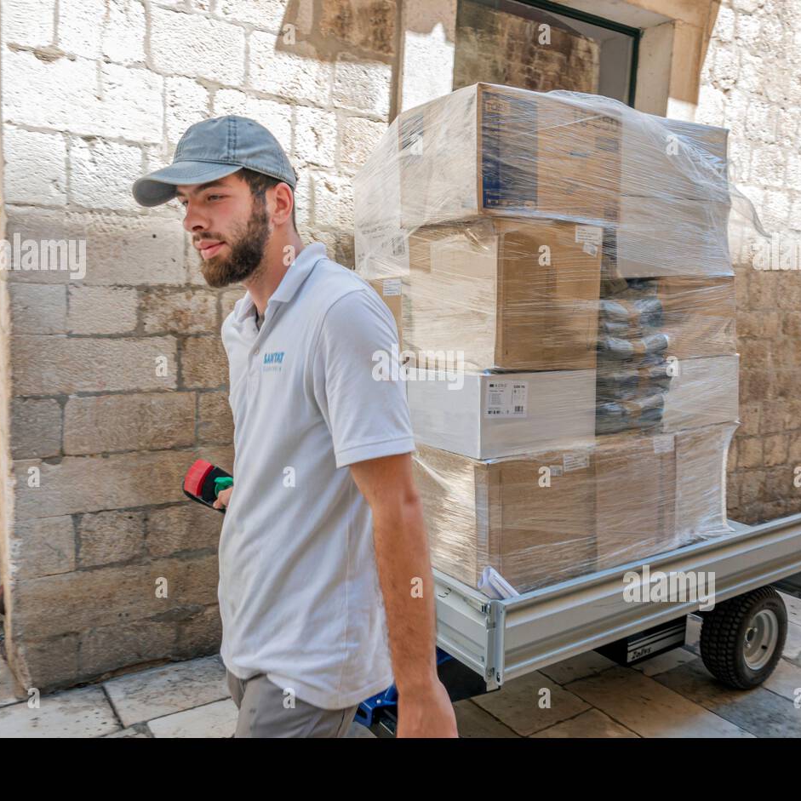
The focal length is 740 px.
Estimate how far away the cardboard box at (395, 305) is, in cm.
320.1
